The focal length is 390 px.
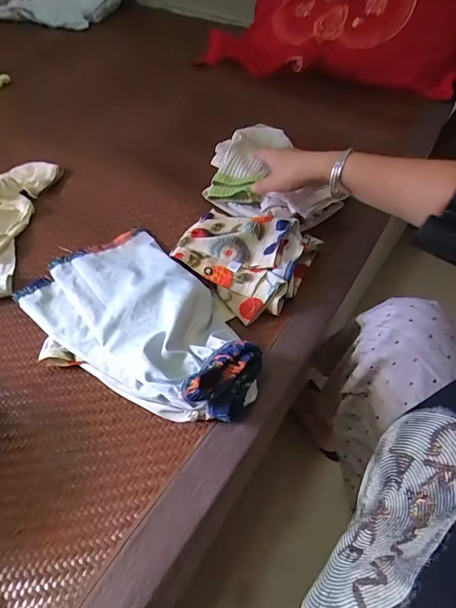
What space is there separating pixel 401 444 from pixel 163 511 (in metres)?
0.220

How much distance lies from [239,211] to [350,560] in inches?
20.04

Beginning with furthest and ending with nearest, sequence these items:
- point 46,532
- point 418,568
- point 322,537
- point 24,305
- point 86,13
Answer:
point 86,13
point 322,537
point 24,305
point 46,532
point 418,568

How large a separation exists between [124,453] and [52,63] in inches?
41.70

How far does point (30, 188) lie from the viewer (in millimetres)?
720

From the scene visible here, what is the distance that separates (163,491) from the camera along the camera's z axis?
37.5 centimetres

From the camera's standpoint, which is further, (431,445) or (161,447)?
(161,447)

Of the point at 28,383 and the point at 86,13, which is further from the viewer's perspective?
the point at 86,13

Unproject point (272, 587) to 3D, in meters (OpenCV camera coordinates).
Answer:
(0.092, 0.585, 0.802)

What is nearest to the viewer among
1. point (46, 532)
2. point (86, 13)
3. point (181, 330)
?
point (46, 532)

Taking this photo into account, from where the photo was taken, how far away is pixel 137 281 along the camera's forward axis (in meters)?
0.529

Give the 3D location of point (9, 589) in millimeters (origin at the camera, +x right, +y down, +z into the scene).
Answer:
(-189, 247, 336)

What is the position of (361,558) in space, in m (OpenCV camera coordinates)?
(0.085, 0.161, 0.246)

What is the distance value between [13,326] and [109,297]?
143 mm

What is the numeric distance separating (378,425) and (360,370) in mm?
70

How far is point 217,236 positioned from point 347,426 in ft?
1.049

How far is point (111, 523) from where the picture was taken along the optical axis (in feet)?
1.188

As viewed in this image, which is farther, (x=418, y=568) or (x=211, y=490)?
(x=211, y=490)

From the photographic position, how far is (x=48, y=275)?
1.902 ft

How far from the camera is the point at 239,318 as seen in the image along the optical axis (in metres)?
0.528

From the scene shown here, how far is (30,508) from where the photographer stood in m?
0.383

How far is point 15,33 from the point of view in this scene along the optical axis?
1.171 m

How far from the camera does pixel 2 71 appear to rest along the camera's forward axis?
107.8 cm
